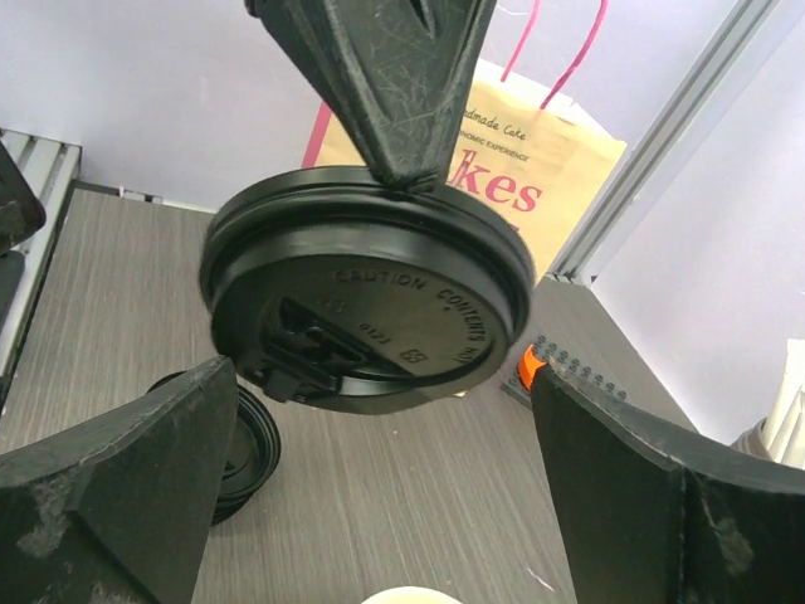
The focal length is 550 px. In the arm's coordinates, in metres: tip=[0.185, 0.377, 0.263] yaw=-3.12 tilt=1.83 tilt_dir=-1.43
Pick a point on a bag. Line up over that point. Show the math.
Bag: pixel (535, 157)
Spot straight below the gripper: (382, 374)
Gap right in the image ≈ 0.110 m
Gap up in the image ≈ 0.276 m
Image right, in the arm's axes = (cos(yaw), sin(yaw)) = (cos(-3.12), sin(-3.12)) = (-1.000, -0.022)
Image up, in the arm's axes = (-sin(yaw), cos(yaw)) = (0.022, -1.000)
Move = gap right × image right + gap up × image up = 0.110 × (-1.000, -0.022) + 0.276 × (0.022, -1.000) = (-0.104, -0.278) m
New position = tip + move = (0.185, 0.377) + (-0.104, -0.278) = (0.081, 0.099) m
Length of the move = √((-0.104)² + (-0.278)²) = 0.297 m
Lined up before moving (within 0.02 m)? 0.297 ≥ 0.02, so no
